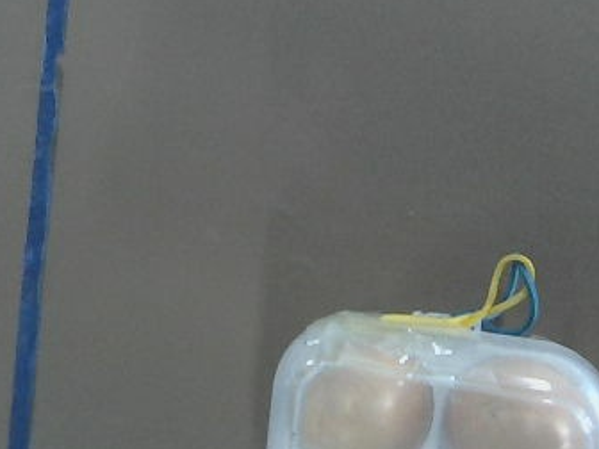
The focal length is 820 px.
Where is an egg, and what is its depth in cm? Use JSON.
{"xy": [516, 430], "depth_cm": 23.5}
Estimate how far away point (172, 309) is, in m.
0.33
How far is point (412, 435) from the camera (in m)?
0.24
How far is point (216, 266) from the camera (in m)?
0.32
